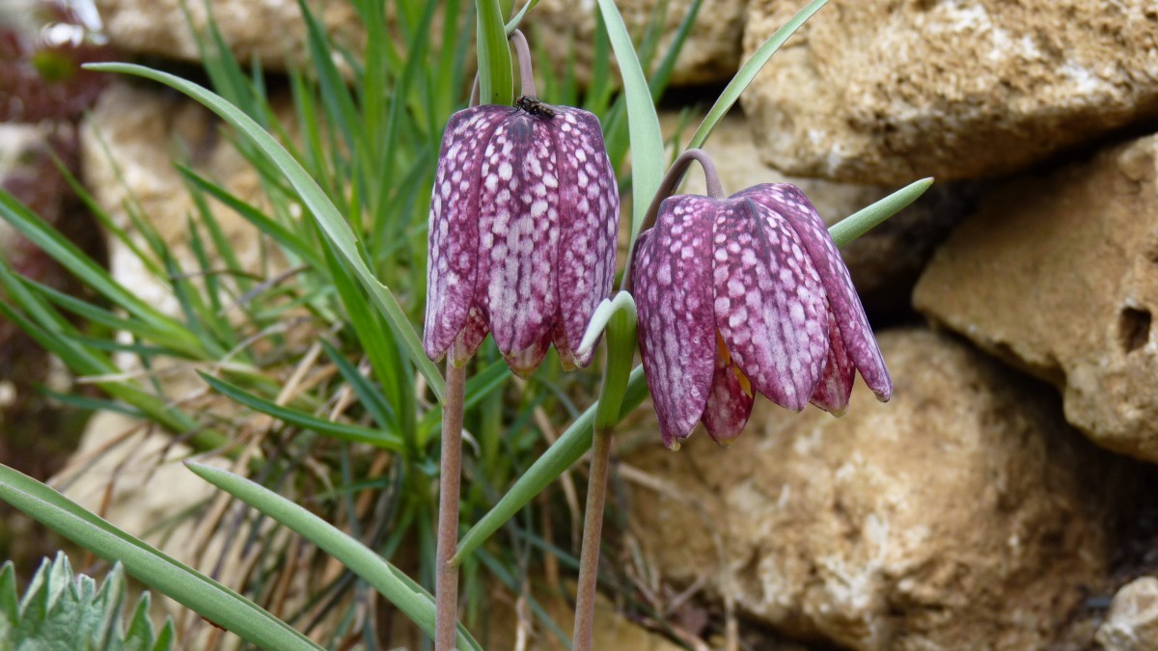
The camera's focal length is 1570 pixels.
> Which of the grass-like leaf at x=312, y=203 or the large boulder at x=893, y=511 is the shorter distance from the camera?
grass-like leaf
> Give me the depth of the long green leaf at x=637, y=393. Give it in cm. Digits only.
22.5
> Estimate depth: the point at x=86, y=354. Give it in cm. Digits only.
33.2
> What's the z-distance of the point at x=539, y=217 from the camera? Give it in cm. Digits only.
20.4
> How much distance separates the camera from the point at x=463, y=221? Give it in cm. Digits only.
20.6
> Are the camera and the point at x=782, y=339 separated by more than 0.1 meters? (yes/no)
yes
